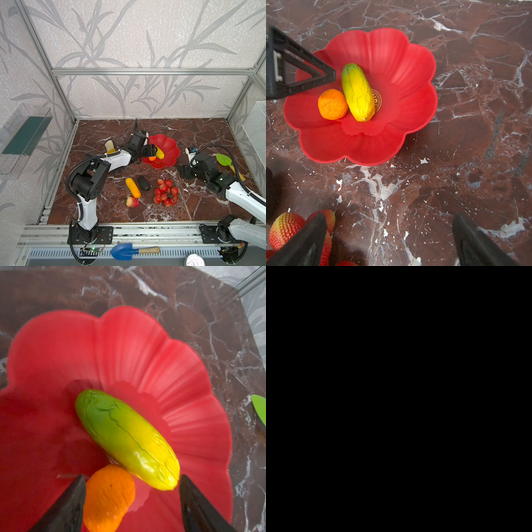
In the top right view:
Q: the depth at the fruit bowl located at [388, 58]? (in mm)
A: 296 mm
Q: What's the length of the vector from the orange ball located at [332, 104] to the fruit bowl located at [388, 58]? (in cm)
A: 13.9 cm
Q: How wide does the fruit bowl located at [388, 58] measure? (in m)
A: 0.245 m
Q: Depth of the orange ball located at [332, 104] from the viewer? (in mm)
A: 256 mm
